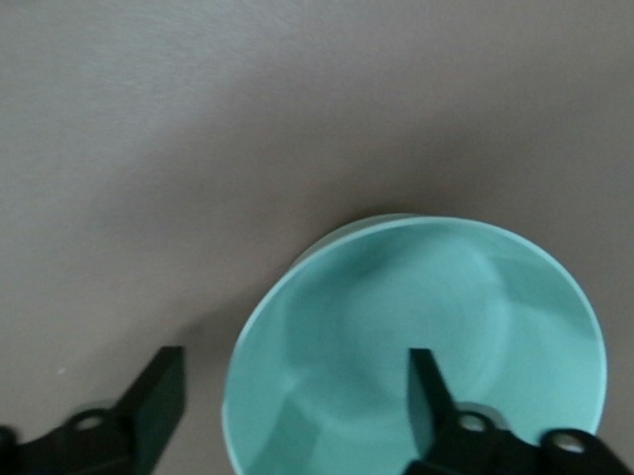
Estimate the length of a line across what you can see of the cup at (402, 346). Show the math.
Actual span ≈ 11.3 cm
Edge pixels: (236, 346), (603, 346)
Apparent span = 603 − 236 = 367 px
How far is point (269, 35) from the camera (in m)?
0.162
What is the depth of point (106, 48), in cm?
15.9
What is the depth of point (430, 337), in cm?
18.8
